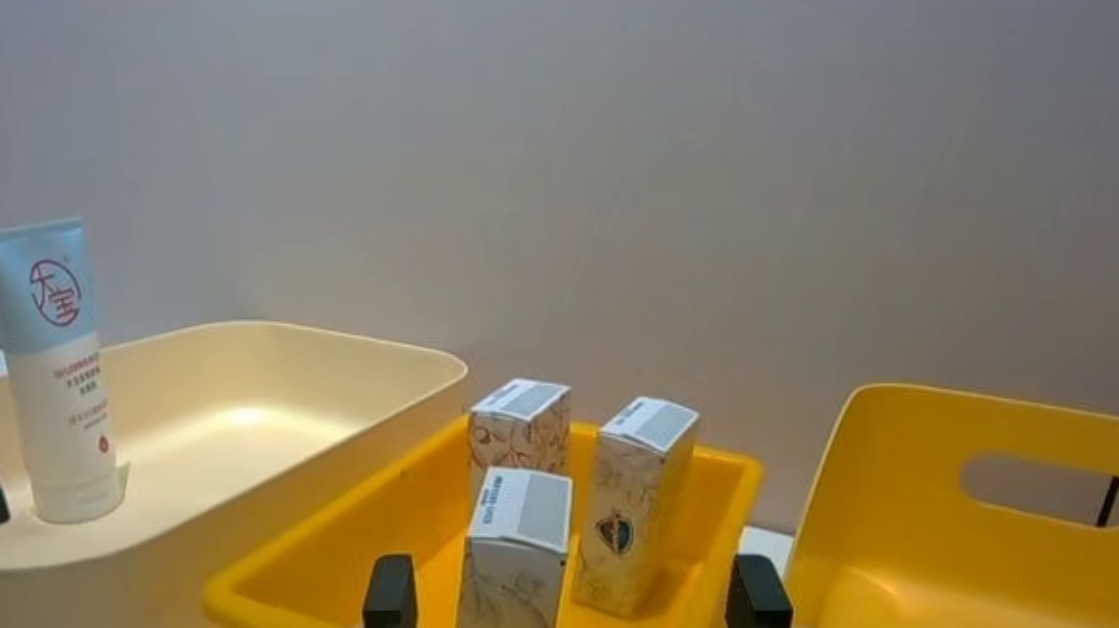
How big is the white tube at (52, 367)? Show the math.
Real size ≈ 17.4 cm
Edges: (29, 227), (78, 520)
Size in pixels = √((78 − 29)² + (520 − 227)²) = 297 px
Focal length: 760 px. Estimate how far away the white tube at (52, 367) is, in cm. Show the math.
Distance from the camera = focal length × real size ÷ size in pixels = 760 × 17.4 ÷ 297 = 44.5 cm
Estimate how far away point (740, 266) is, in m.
0.46
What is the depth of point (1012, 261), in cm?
39.5
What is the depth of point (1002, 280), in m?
0.40
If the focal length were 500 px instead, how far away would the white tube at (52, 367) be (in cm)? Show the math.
Distance from the camera = focal length × real size ÷ size in pixels = 500 × 17.4 ÷ 297 = 29.3 cm
